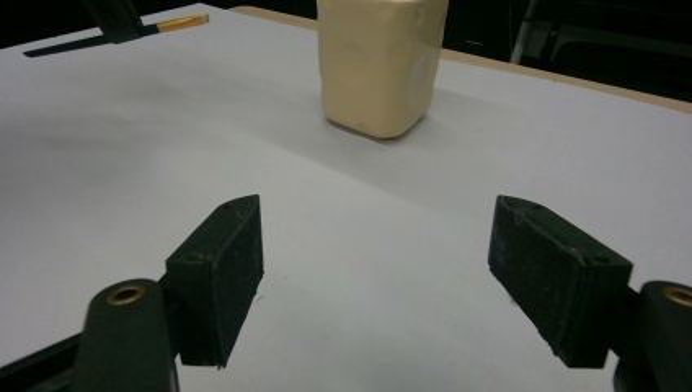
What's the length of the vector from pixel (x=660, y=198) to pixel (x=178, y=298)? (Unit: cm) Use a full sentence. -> A string stretched from pixel (x=660, y=198) to pixel (x=178, y=298) would measure 31.6 cm.
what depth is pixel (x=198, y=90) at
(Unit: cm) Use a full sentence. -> Pixel (x=198, y=90) lies at roughly 37.7 cm from the camera.
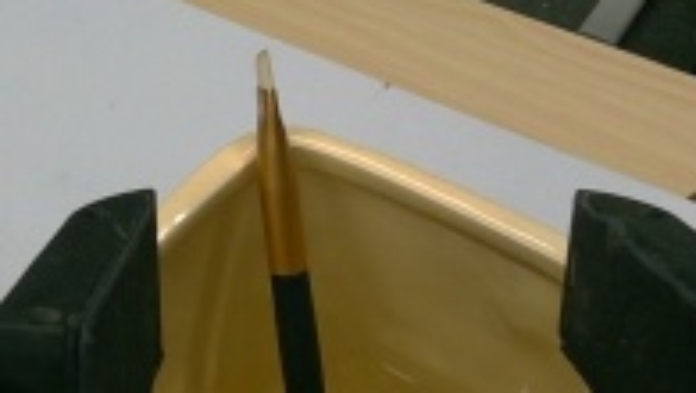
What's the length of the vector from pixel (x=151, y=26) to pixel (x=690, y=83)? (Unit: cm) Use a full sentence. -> A string stretched from pixel (x=151, y=26) to pixel (x=690, y=83) would measure 24.7 cm.
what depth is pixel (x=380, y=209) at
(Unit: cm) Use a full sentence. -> Pixel (x=380, y=209) lies at roughly 14.8 cm from the camera.
